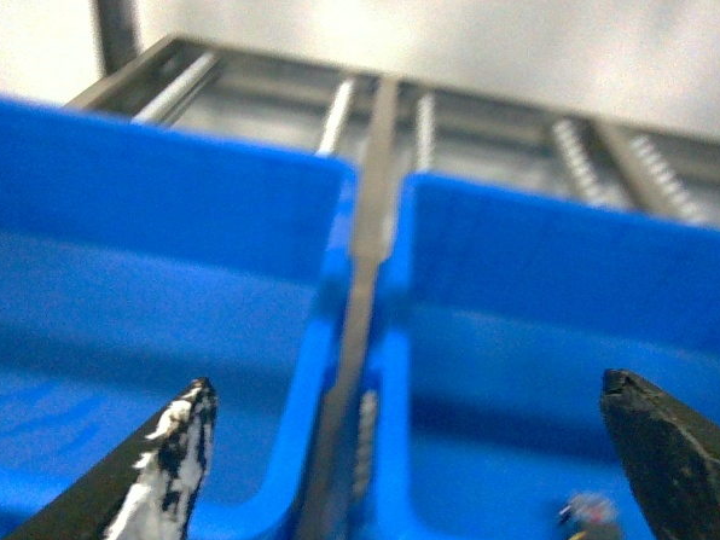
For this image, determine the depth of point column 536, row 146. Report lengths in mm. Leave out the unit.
1008
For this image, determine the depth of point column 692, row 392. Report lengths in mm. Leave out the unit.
501
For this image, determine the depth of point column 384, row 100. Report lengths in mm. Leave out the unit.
888
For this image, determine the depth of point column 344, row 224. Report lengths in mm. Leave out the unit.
374
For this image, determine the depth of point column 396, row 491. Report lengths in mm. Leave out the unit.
225
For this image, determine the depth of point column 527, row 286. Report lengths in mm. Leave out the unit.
501
